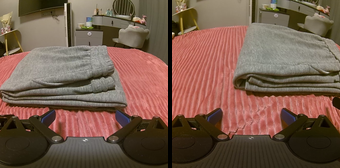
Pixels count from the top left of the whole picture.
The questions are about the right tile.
Question: Less than 10 centimeters from the camera: is that where the pants at (289, 62) is?
Answer: Nope.

Question: Less than 7 centimeters from the camera: is that where the surface at (289, 85) is?
Answer: Nope.

Question: Less than 70 centimeters from the camera: is that where the surface at (225, 34) is?
Answer: Yep.

Question: Less than 37 centimeters from the camera: is that where the surface at (256, 59) is?
Answer: Yep.

Question: Less than 200 centimeters from the camera: is that where the surface at (261, 15) is?
Answer: Yep.

Question: Less than 9 centimeters from the camera: is that where the surface at (175, 70) is?
Answer: Nope.

